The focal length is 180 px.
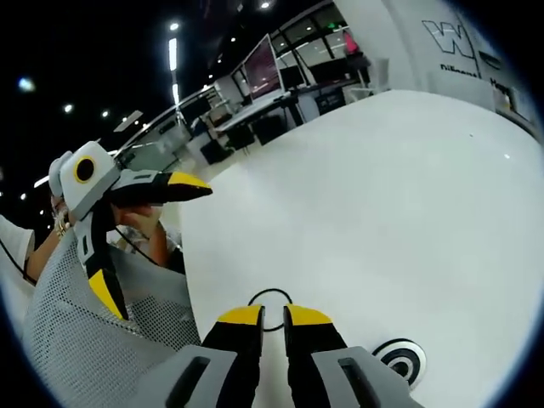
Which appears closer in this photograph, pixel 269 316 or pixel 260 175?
pixel 269 316

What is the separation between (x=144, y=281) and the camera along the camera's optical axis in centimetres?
18.2

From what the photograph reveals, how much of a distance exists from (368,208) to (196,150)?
369.6 centimetres

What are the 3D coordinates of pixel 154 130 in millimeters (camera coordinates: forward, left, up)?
(3832, 3397, 2388)

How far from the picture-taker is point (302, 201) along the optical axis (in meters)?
0.239

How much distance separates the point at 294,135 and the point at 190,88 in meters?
5.138

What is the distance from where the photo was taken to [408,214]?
15.3 cm

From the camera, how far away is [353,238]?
0.165 metres

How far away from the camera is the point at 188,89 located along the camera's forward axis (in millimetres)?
3627

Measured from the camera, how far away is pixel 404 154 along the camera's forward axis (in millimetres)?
224

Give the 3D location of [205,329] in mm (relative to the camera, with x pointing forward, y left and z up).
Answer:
(149, 72, -119)

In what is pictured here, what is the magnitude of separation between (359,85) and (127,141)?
5.624 metres

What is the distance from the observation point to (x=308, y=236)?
7.49 inches

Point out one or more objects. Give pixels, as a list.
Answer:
- wheel [399, 358]
- ring [270, 297]

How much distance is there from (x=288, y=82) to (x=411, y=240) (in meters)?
2.683

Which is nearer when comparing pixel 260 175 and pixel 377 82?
pixel 260 175

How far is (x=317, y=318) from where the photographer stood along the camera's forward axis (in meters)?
0.085

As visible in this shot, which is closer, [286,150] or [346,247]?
[346,247]
